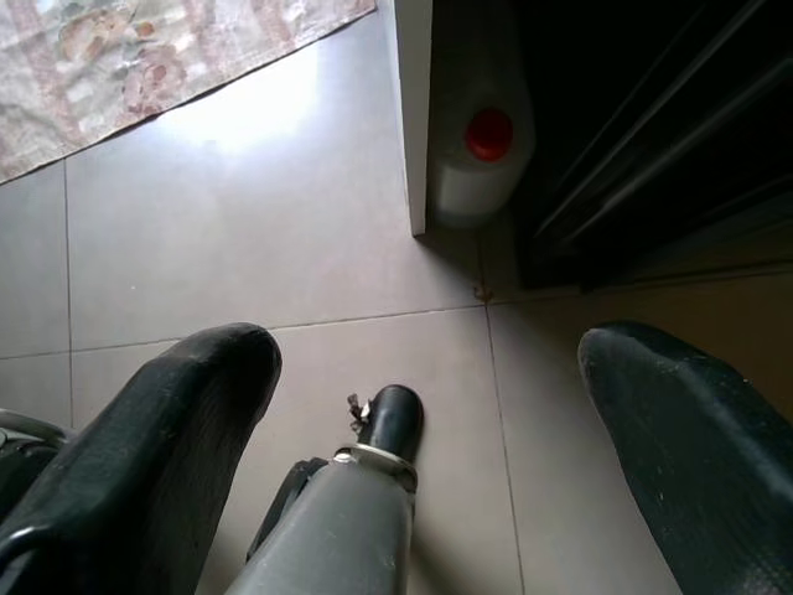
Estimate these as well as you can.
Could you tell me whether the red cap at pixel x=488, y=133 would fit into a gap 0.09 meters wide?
Yes.
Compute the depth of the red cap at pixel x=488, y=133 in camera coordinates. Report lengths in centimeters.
Approx. 45.9 centimeters.
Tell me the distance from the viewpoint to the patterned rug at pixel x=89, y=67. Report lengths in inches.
Approx. 30.1 inches.
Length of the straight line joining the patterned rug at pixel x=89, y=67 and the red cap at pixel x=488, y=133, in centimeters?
Approx. 67.1 centimeters.
